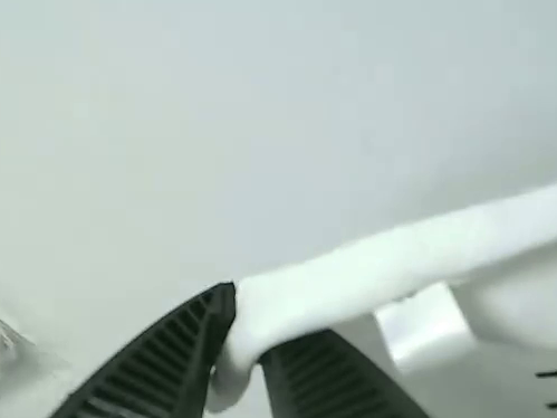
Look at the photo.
Depth reading at the point at (507, 66)? In m, please. Return JSON.

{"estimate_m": 0.350}

Depth reading at the point at (42, 67)? In m, please. Return JSON.

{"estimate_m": 0.350}

Depth reading at the point at (328, 388)? In m, please. Return JSON.

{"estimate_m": 0.097}

Depth reading at the point at (154, 51)? In m, please. Return JSON.

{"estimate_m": 0.345}

